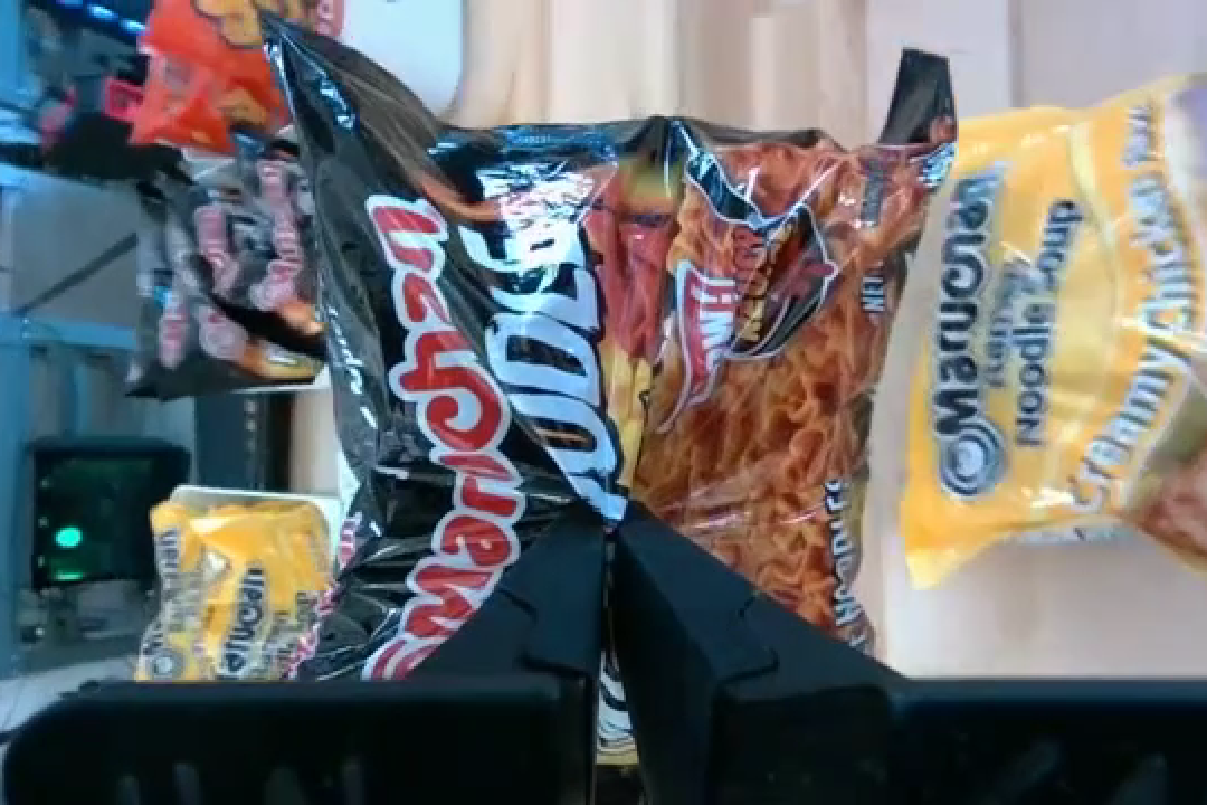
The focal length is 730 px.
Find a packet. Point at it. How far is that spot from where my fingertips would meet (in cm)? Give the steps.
Where the fingertips would meet: pixel (603, 535), depth ≈ 11.0 cm
Packet: pixel (1078, 381), depth ≈ 18.1 cm
Forward = object depth - fingertip depth = 18.1 - 11.0 = 7.1 cm
Right of the fingertips ≈ 12.7 cm
Down from the fingertips ≈ -2.6 cm
Distance = √(forward² + right² + down²) = √(7.1² + 12.7² + (-2.6)²) = 14.8 cm
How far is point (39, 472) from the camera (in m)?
2.246
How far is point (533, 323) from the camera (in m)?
0.105
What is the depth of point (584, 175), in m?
0.111
